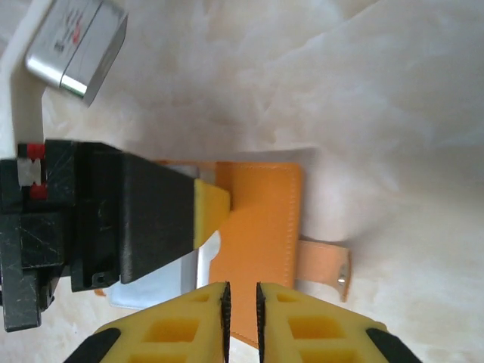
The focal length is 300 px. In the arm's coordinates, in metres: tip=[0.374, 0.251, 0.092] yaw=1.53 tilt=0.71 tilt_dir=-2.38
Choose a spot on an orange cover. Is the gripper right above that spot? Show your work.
Orange cover: pixel (259, 234)
Where the gripper would land: (319, 251)
Offset right in the image ≈ -0.032 m
Offset up in the image ≈ 0.009 m
Image right, in the arm's axes = (cos(yaw), sin(yaw)) = (cos(1.53), sin(1.53)) = (0.041, 0.999)
Image up, in the arm's axes = (-sin(yaw), cos(yaw)) = (-0.999, 0.041)
Move = offset right × image right + offset up × image up = -0.032 × (0.041, 0.999) + 0.009 × (-0.999, 0.041) = (-0.010, -0.032) m
Target = tip + move = (0.374, 0.251) + (-0.010, -0.032) = (0.364, 0.219) m
Length of the move = √((-0.010)² + (-0.032)²) = 0.034 m
Lined up (within 0.02 m)? 0.034 ≥ 0.02, so no
